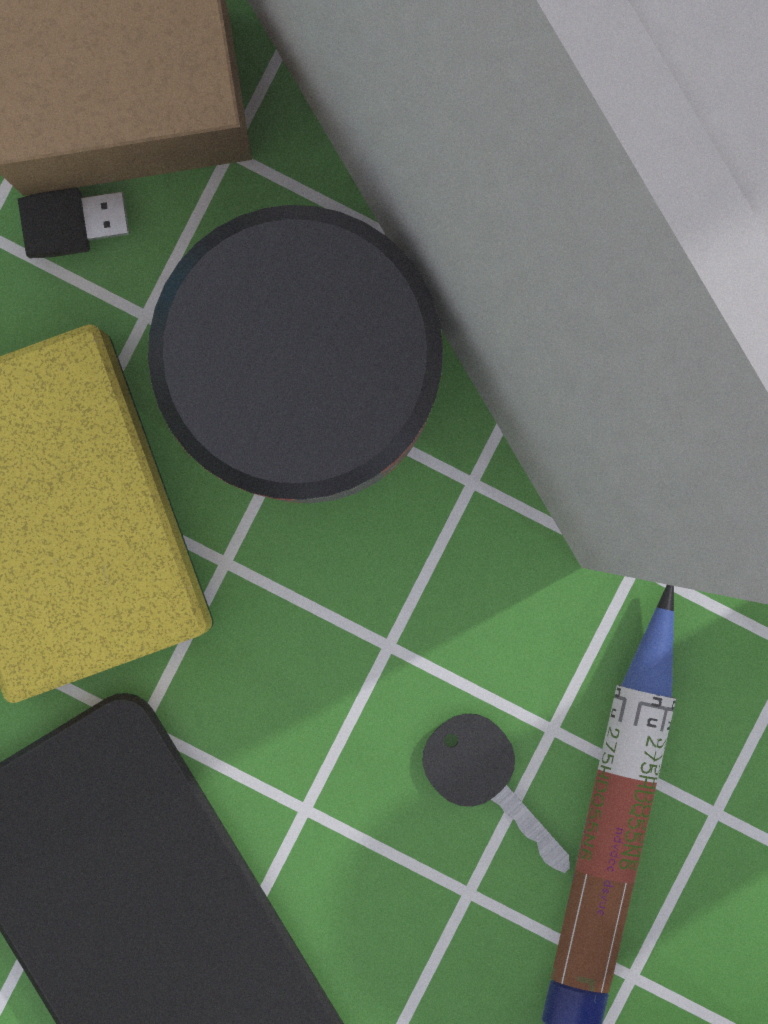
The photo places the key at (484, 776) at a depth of 846 mm.
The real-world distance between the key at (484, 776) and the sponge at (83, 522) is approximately 137 mm.
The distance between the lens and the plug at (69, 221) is 840 mm.
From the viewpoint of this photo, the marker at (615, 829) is 832 mm away.
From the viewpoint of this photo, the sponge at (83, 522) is 810 mm away.
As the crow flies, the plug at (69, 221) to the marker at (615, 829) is 231 mm.
